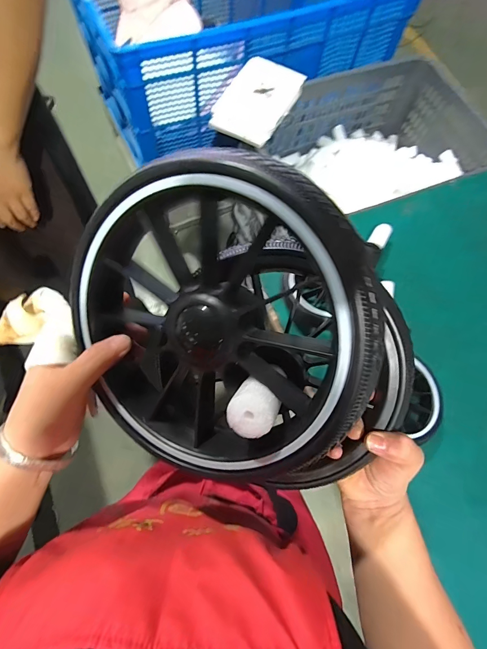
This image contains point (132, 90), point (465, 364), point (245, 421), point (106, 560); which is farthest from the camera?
point (132, 90)

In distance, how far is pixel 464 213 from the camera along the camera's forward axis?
2.341 feet

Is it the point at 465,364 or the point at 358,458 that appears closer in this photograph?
the point at 358,458

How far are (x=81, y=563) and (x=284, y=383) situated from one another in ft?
0.653

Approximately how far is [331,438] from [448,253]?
0.639m

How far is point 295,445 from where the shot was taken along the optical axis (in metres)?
0.218

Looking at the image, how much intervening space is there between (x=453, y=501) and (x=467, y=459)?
7.1 cm

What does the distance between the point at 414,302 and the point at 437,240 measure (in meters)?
0.162

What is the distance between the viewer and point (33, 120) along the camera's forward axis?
0.557 meters

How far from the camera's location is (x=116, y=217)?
0.229 metres

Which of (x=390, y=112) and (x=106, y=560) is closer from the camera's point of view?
(x=106, y=560)

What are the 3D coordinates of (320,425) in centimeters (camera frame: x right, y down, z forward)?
(4.9, 6.3, 20.7)

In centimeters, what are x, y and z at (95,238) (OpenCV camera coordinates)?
(-10.6, -6.2, 23.7)

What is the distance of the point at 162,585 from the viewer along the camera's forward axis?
8.59 inches

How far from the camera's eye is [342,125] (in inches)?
38.59

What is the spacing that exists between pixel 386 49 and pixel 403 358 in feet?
4.320

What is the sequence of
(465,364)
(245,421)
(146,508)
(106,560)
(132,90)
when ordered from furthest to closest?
(132,90) → (465,364) → (146,508) → (106,560) → (245,421)

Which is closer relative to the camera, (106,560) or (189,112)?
(106,560)

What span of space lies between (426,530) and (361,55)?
4.347ft

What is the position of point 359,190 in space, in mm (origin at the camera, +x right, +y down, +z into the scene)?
(324, -374, 921)

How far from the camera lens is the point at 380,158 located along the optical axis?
96.9cm

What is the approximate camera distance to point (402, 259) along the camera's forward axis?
0.666 metres

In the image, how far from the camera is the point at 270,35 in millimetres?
891
